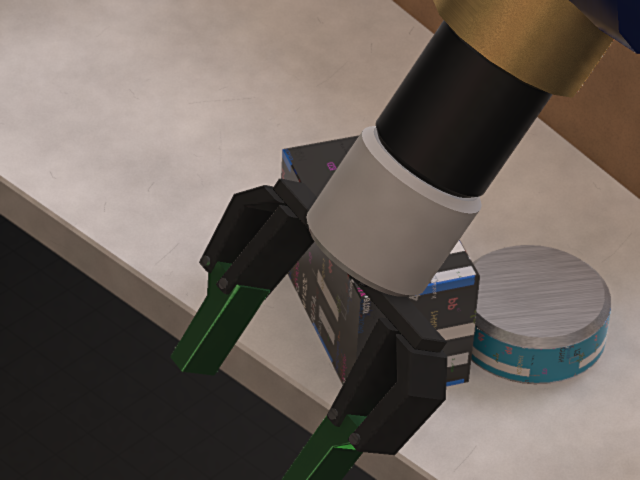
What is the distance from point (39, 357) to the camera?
2723 millimetres

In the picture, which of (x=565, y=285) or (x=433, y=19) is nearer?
(x=565, y=285)

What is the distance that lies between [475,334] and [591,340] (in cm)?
6.3

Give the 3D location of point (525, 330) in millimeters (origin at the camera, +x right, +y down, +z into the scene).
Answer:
(112, 49, 1487)

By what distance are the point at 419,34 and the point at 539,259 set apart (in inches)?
10.47

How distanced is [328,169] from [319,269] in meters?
0.057

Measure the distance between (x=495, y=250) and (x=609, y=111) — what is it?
14.0 cm

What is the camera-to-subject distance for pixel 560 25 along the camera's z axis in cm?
102.0

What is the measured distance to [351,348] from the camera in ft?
4.817

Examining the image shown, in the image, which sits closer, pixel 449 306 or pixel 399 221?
pixel 399 221

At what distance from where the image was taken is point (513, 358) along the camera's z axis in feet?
4.890

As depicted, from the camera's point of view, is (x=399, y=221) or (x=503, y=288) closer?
(x=399, y=221)

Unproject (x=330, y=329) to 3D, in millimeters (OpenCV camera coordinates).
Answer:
(6, 49, 1501)

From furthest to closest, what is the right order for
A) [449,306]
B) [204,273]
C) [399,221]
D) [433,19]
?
[433,19] → [204,273] → [449,306] → [399,221]

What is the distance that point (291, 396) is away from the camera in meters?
1.507

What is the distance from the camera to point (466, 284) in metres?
1.454

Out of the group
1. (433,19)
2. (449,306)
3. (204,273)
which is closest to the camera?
(449,306)

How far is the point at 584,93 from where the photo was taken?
5.376 feet

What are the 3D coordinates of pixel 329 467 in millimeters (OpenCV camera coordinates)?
(4, 90, 1087)

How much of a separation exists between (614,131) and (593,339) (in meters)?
0.178

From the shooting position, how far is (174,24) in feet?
5.730

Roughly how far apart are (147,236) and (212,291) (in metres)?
0.460

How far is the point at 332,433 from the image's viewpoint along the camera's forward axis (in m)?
1.079
